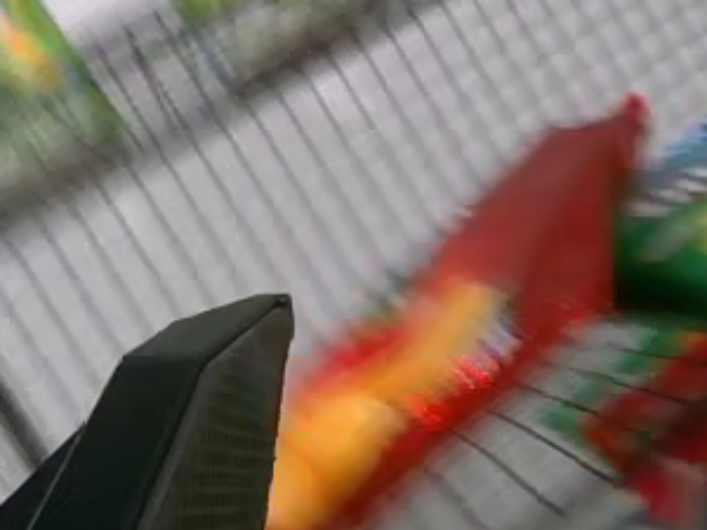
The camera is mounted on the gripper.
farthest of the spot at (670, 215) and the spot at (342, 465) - the spot at (670, 215)
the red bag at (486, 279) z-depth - 7.9 inches
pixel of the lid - not in the image
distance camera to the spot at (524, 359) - 7.2 inches
